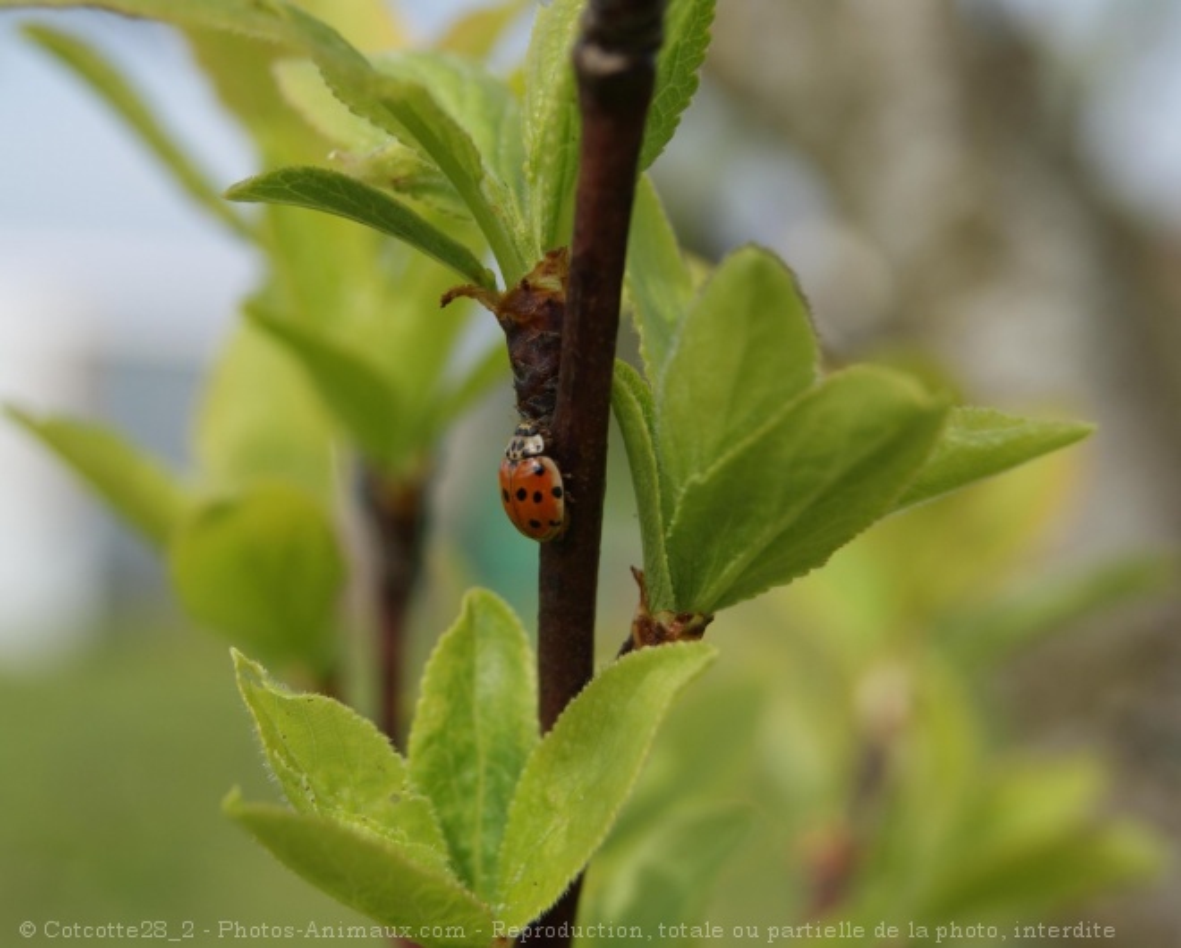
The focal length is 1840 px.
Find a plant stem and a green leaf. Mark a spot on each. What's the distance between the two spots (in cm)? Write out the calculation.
Plant stem: at (394, 582), depth ≈ 13.9 cm
Green leaf: at (475, 730), depth ≈ 9.9 cm
Offset in the image plane ≈ 1.0 cm
Depth offset = 13.9 - 9.9 = 4.0 cm
Total distance = √(offset in the image plane² + depth offset²) = √(1.0² + 4.0²) = 4.1 cm
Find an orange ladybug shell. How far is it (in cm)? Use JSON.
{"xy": [534, 496], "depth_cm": 8.9}
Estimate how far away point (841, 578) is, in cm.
17.6
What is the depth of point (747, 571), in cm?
9.0
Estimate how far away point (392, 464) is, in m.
0.14
